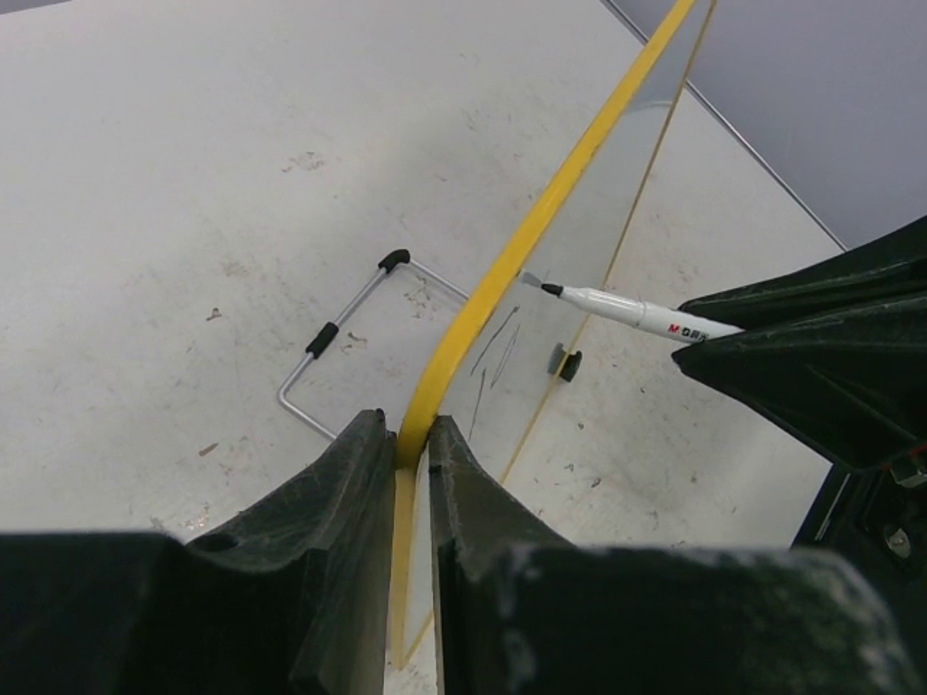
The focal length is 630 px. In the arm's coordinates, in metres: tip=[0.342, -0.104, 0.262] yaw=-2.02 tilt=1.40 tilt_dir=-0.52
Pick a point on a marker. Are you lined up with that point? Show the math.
Marker: at (648, 317)
Spot straight below the gripper: (407, 426)
Error right in the picture ≈ 0.090 m
Error up in the picture ≈ 0.058 m
Picture right, in the arm's axes = (cos(yaw), sin(yaw)) = (cos(-2.02), sin(-2.02)) = (-0.434, -0.901)
Picture up, in the arm's axes = (-sin(yaw), cos(yaw)) = (0.901, -0.434)
Move = error right × picture right + error up × picture up = 0.090 × (-0.434, -0.901) + 0.058 × (0.901, -0.434) = (0.013, -0.106) m
Target = tip + move = (0.342, -0.104) + (0.013, -0.106) = (0.355, -0.210) m
Distance to move = √(0.013² + (-0.106)²) = 0.107 m
Lined up (within 0.02 m)? 0.107 ≥ 0.02, so no
